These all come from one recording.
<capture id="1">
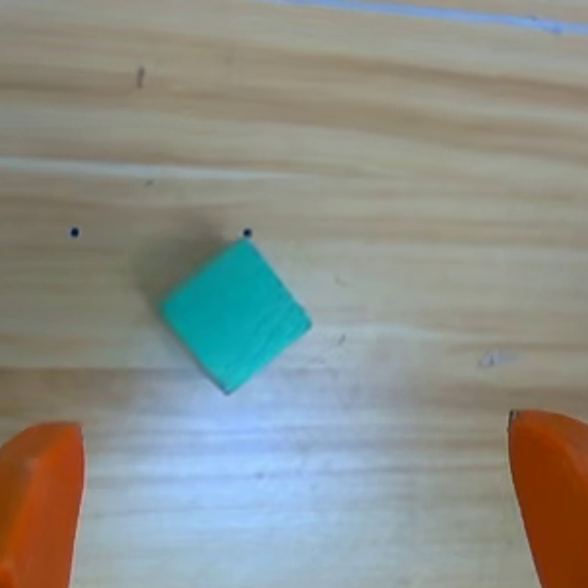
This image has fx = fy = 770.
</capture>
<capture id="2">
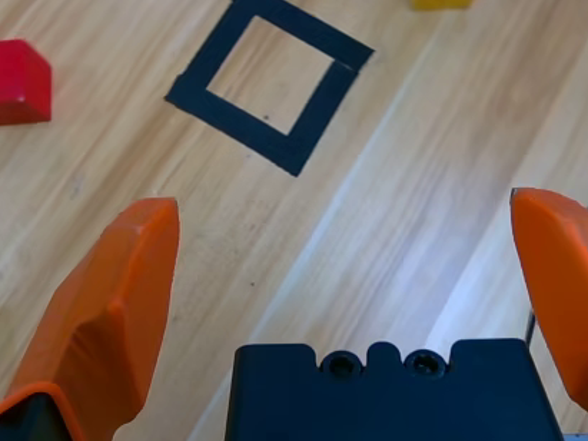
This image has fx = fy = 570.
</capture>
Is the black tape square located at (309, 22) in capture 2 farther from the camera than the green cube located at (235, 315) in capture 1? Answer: Yep.
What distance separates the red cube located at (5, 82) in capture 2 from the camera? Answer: 33.1 centimetres.
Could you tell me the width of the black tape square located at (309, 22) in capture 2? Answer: 10.1 centimetres.
